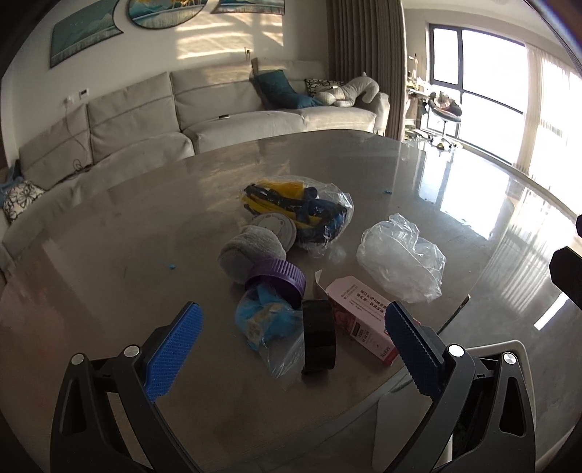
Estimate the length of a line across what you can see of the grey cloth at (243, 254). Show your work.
True span ≈ 5.5 cm
Edges: (222, 268), (276, 236)
Apparent span = √((276 - 222)² + (268 - 236)²) = 63 px
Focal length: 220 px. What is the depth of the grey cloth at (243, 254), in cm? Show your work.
Distance from the camera = focal length · true span / apparent span = 220 · 5.5 / 63 = 19.2 cm
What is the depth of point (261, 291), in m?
0.160
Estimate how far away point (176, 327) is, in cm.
8.1
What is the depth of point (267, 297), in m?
0.158
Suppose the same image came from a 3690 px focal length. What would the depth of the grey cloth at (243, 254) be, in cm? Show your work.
Distance from the camera = focal length · true span / apparent span = 3690 · 5.5 / 63 = 322.1 cm
